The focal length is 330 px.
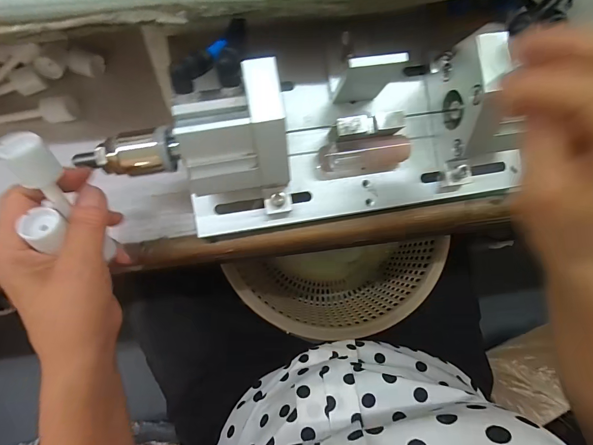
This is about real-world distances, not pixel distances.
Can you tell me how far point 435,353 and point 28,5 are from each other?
0.55 metres

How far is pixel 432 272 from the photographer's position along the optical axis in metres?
0.43

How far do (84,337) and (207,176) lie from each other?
0.12 meters

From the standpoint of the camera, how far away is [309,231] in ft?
0.91

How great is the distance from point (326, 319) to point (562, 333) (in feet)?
0.91

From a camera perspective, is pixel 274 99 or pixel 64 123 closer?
pixel 274 99

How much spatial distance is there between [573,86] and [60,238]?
0.842 ft

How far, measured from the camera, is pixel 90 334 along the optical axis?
18.0 cm

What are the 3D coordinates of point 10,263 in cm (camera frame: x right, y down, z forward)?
(-15.1, 2.2, 17.2)

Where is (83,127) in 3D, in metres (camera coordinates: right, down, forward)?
(-0.190, -0.085, 0.292)

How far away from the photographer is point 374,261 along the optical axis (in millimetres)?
563

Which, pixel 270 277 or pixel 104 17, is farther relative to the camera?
pixel 270 277

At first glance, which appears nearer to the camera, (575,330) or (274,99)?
(274,99)

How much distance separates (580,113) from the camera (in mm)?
138

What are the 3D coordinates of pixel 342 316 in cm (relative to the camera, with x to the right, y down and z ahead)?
(6.5, 13.3, 46.0)

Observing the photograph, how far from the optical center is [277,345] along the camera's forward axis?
0.43m

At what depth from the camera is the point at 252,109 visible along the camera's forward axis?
191 millimetres

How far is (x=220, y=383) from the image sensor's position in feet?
1.28

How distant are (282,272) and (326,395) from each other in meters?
0.29

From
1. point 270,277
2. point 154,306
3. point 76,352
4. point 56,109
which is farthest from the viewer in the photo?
point 270,277

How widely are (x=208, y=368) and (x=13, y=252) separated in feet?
0.89

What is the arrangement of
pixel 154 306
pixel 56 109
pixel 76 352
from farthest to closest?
pixel 154 306 → pixel 56 109 → pixel 76 352

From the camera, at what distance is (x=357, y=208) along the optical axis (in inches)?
10.55
